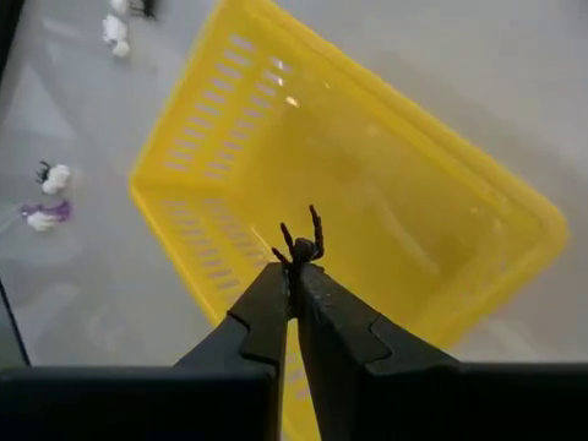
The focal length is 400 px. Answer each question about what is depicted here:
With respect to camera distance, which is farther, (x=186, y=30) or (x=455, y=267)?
(x=186, y=30)

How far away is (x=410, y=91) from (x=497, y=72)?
0.033 m

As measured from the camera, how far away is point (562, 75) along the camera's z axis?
0.482ft

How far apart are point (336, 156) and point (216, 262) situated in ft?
0.251

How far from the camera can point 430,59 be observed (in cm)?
17.2

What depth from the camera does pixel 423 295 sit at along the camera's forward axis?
169 millimetres

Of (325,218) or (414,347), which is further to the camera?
(325,218)

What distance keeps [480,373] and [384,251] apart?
5.59 inches

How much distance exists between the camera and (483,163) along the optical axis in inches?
4.31

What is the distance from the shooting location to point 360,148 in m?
0.186

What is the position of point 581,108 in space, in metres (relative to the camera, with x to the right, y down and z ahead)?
(0.098, -0.039, 0.144)

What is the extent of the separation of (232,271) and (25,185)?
352mm

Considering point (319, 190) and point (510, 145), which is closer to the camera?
point (510, 145)

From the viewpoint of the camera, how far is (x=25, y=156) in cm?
41.4

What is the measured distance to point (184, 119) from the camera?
0.189 metres

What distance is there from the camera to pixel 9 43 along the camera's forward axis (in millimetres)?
442

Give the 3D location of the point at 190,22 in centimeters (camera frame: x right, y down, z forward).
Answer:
(-6.9, -13.2, 25.9)

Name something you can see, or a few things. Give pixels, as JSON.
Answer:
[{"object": "small black spider", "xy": [300, 245]}]
